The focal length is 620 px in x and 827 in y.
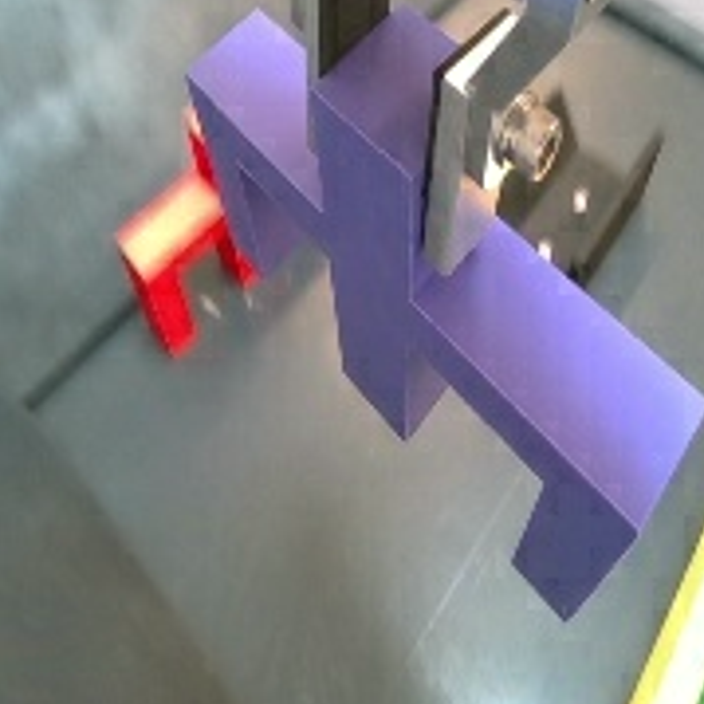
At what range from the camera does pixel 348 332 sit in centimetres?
21.9

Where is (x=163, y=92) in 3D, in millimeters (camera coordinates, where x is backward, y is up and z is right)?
(-443, 143, -138)

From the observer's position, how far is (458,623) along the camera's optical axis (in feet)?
1.136

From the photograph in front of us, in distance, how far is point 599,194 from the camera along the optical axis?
0.465m

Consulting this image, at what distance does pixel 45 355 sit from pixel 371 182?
336mm

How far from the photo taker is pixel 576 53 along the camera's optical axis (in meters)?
0.547

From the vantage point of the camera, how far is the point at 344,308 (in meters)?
0.209

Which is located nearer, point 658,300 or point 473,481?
point 473,481

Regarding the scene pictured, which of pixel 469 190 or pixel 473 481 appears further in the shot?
pixel 473 481

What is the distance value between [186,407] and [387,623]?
16.5 centimetres

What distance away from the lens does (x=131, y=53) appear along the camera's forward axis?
1.413 ft

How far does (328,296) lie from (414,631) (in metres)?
0.181

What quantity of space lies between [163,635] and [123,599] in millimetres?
25

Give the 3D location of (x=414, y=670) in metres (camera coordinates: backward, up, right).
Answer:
(-0.337, -0.128, 0.034)

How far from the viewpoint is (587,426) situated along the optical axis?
0.152 metres

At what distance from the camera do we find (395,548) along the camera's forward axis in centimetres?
36.4

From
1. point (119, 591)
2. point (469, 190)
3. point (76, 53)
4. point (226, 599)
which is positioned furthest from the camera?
point (76, 53)

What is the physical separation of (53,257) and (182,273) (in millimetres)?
87

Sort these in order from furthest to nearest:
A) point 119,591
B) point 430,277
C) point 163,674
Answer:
1. point 119,591
2. point 163,674
3. point 430,277

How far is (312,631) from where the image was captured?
1.140 feet

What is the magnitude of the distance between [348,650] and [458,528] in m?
0.082

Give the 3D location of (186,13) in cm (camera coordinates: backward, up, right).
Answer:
(-44.9, 19.0, -12.3)
